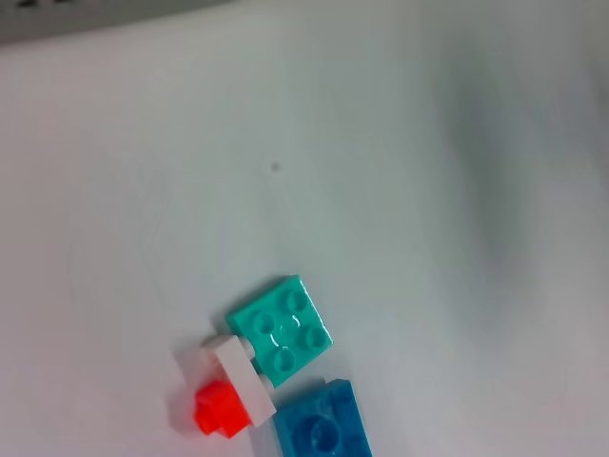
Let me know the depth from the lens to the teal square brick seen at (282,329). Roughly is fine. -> Seen from the camera, the teal square brick seen at (282,329) lies at a depth of 21 centimeters.
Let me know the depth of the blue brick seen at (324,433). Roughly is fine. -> Seen from the camera, the blue brick seen at (324,433) lies at a depth of 22 centimeters.
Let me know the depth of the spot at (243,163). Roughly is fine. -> Seen from the camera, the spot at (243,163) lies at a depth of 22 centimeters.
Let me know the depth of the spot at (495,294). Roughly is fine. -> Seen from the camera, the spot at (495,294) lies at a depth of 28 centimeters.
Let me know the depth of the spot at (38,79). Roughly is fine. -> Seen from the camera, the spot at (38,79) lies at a depth of 19 centimeters.
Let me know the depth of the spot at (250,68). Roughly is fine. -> Seen from the camera, the spot at (250,68) lies at a depth of 23 centimeters.
